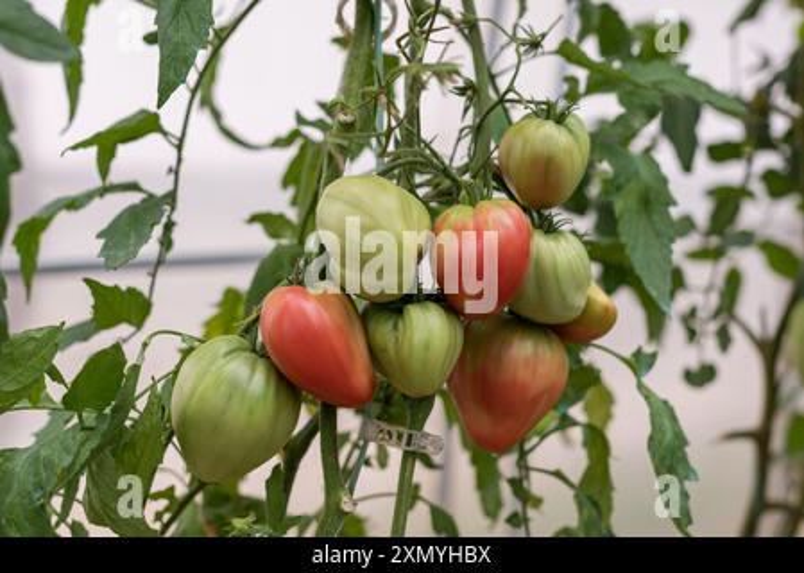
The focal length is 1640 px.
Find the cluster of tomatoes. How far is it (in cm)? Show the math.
Position in the image: (412, 330)
Endpoints: (176, 434), (577, 237)
Apparent size = sqrt((577 - 176)^2 + (434 - 237)^2) = 447 px
True size: about 24.5 cm
Depth = focal length * true size / apparent size = 1640 * 24.5 / 447 = 89.9 cm
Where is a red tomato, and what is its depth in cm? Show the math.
Position in the image: (507, 380)
Endpoints: (482, 446), (529, 323)
Apparent size = sqrt((529 - 482)^2 + (446 - 323)^2) = 132 px
True size: about 7.7 cm
Depth = focal length * true size / apparent size = 1640 * 7.7 / 132 = 95.7 cm
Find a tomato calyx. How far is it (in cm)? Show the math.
Position in the image: (552, 110)
Endpoints: (525, 106), (573, 111)
Apparent size = sqrt((573 - 525)^2 + (111 - 106)^2) = 48 px
True size: about 2.8 cm
Depth = focal length * true size / apparent size = 1640 * 2.8 / 48 = 95.7 cm
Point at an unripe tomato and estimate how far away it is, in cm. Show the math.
Position in the image: (231, 410)
Endpoints: (228, 480), (235, 337)
Apparent size = sqrt((235 - 228)^2 + (480 - 337)^2) = 143 px
True size: about 7.7 cm
Depth = focal length * true size / apparent size = 1640 * 7.7 / 143 = 88.3 cm
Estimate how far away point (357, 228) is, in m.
0.87
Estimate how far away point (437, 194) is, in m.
1.01
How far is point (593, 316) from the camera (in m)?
0.98
